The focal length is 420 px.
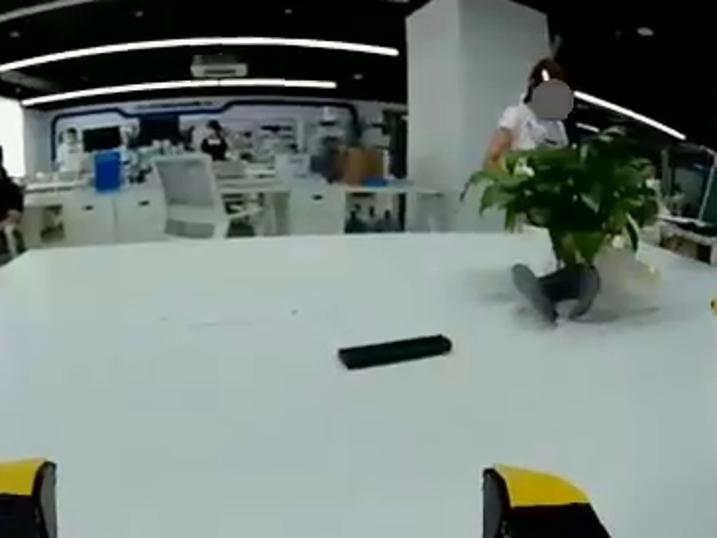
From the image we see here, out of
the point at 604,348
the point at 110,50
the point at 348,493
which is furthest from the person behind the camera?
the point at 110,50

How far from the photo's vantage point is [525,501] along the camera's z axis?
0.086 meters

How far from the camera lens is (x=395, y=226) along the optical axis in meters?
3.593

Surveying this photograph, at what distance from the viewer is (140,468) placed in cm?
27.6

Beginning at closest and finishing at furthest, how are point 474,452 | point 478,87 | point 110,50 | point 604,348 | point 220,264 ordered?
point 474,452, point 604,348, point 220,264, point 478,87, point 110,50

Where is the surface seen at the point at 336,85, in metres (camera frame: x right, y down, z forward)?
(-0.187, -2.159, 4.570)

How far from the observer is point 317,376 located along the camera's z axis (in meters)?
0.454

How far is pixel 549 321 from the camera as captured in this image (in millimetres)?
635

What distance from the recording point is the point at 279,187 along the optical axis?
2.751 meters

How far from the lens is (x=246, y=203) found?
9.547 feet

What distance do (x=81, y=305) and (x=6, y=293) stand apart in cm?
21.9

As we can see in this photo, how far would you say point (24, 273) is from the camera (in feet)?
2.359

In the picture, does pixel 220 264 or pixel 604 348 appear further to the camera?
pixel 220 264

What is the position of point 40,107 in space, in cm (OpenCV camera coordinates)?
(-380.4, -204.4, 369.7)

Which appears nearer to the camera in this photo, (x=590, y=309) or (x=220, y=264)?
(x=590, y=309)

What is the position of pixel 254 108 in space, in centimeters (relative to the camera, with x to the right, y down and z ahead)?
(-113.3, -183.2, 437.3)

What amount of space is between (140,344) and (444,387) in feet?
1.265

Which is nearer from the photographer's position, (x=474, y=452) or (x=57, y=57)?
(x=474, y=452)

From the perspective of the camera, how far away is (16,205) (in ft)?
6.183

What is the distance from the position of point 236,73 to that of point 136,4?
5.013 feet

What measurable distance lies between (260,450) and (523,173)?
667mm

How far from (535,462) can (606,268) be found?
1.506 feet

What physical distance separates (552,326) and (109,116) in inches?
196.85
